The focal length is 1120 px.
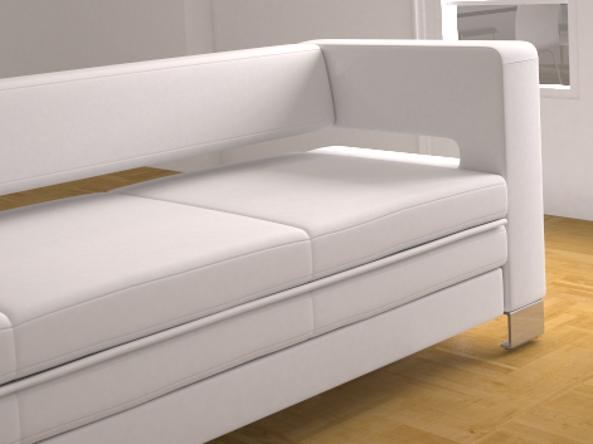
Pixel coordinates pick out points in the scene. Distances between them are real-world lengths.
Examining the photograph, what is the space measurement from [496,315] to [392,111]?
0.65 meters

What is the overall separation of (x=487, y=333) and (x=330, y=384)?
0.85 m

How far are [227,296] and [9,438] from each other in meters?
0.54

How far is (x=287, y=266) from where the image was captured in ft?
8.05

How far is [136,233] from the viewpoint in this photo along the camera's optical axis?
2481mm

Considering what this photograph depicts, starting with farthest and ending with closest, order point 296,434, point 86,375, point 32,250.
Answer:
point 296,434 > point 32,250 > point 86,375

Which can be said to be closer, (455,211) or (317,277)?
(317,277)

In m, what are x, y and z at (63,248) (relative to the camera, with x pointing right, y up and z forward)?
(-0.50, -0.06, 2.38)

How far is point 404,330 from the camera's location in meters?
2.79

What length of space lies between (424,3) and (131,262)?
302 cm

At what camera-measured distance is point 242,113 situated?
10.3ft

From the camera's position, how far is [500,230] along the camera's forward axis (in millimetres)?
3014

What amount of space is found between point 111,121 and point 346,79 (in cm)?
82

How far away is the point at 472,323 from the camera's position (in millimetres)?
2984

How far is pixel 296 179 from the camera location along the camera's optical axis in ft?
9.85

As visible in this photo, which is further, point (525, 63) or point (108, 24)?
point (108, 24)

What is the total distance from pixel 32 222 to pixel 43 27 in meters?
4.51

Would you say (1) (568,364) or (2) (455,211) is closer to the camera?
(2) (455,211)

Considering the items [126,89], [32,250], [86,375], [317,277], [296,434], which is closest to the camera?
[86,375]

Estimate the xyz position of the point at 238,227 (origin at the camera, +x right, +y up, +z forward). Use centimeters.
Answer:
(-13, -1, 251)

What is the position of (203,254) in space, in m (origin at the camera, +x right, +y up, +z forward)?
(-0.19, -0.07, 2.30)

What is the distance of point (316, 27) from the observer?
5.45m

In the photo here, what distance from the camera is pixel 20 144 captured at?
266 cm
